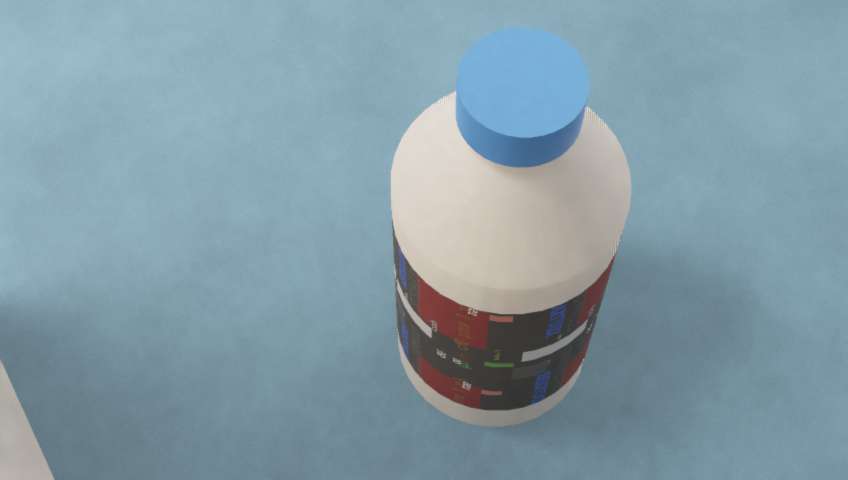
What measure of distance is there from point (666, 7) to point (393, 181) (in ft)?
0.65

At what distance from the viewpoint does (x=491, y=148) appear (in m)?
0.28

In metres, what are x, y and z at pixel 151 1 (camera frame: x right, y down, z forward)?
(-0.104, -0.091, 0.476)

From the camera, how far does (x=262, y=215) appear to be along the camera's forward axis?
17.07 inches

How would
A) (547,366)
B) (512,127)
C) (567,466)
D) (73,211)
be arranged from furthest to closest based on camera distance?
(73,211), (567,466), (547,366), (512,127)

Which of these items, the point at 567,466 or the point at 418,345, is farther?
the point at 567,466

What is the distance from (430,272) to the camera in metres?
0.32

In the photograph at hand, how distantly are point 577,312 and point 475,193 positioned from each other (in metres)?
0.06

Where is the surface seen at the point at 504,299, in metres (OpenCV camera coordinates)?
(0.020, 0.015, 0.313)

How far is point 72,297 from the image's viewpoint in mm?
419

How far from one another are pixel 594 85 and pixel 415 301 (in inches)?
5.96

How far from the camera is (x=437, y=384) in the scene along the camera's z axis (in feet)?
1.25

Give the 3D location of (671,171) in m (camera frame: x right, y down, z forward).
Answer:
(0.087, -0.024, 0.442)

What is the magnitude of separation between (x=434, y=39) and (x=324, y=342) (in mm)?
128

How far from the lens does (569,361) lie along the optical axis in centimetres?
37.0

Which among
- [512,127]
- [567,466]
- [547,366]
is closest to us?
[512,127]

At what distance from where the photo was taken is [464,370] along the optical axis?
0.36 m

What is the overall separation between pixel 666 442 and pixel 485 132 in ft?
0.52

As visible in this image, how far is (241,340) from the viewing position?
41.2 centimetres

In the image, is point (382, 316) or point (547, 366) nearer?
point (547, 366)

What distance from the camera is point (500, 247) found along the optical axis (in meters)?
0.30

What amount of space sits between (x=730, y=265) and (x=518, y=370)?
0.11 meters
